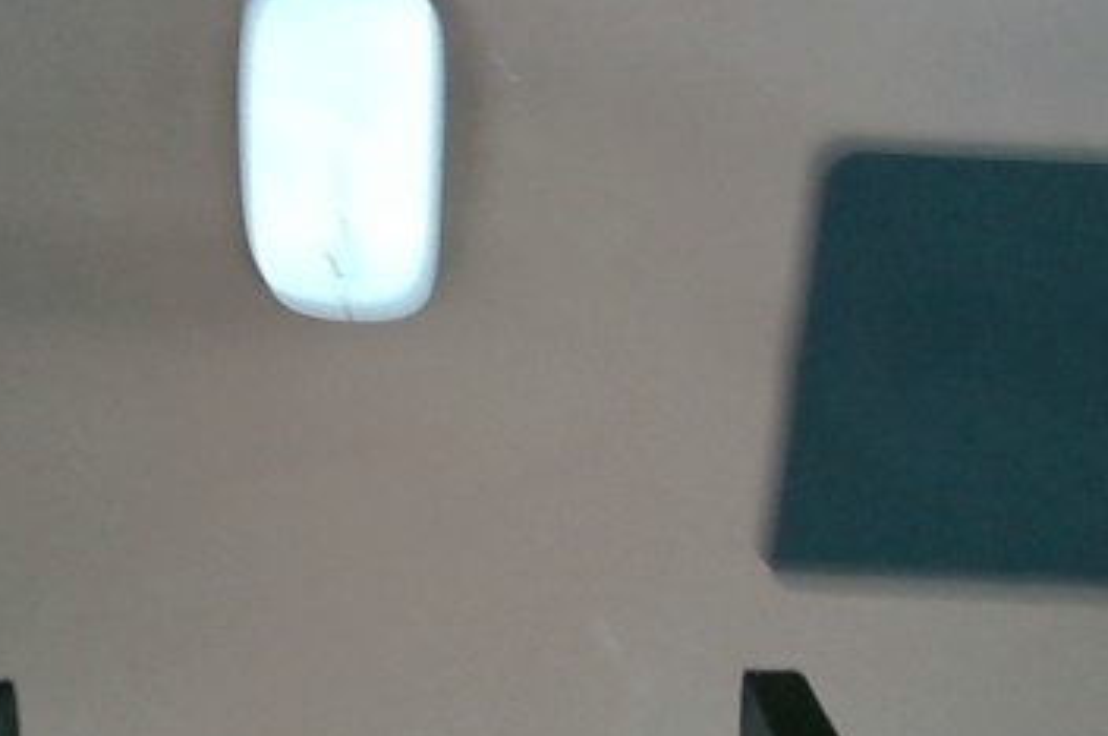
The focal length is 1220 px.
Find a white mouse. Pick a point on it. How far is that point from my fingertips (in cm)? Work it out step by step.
Where the fingertips would meet: at (386, 697), depth ≈ 16.4 cm
White mouse: at (344, 48), depth ≈ 36.9 cm
Ahead = object depth - fingertip depth = 36.9 - 16.4 = 20.5 cm
Right of the fingertips ≈ -2.5 cm
Down from the fingertips ≈ -11.9 cm
Distance = √(ahead² + right² + down²) = √(20.5² + (-2.5)² + (-11.9)²) = 23.8 cm
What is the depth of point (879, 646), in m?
0.447
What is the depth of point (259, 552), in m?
0.441
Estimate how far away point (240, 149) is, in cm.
39.1
